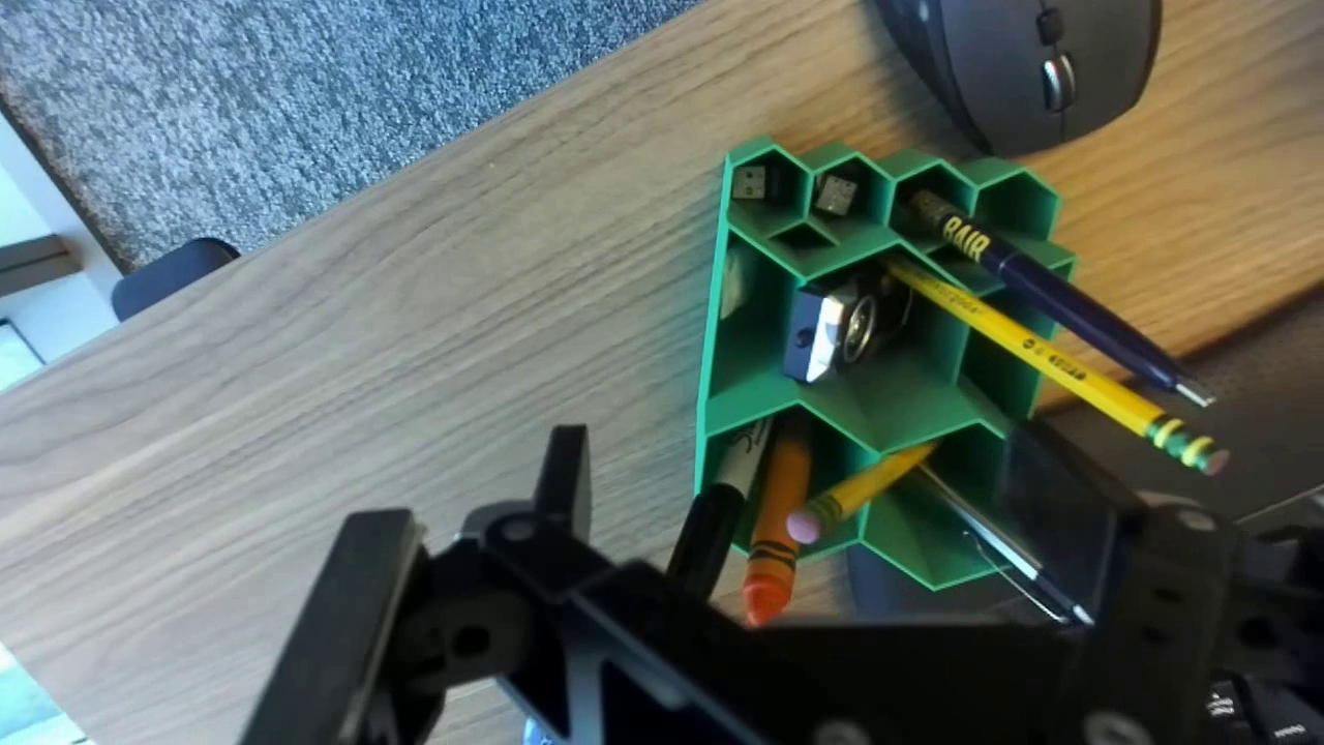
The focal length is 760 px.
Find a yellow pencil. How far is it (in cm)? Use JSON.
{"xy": [1133, 412], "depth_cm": 17.5}
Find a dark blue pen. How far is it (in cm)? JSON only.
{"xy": [1069, 306], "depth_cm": 19.6}
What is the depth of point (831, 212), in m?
0.270
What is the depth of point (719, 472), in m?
0.243
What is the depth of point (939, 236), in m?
0.240
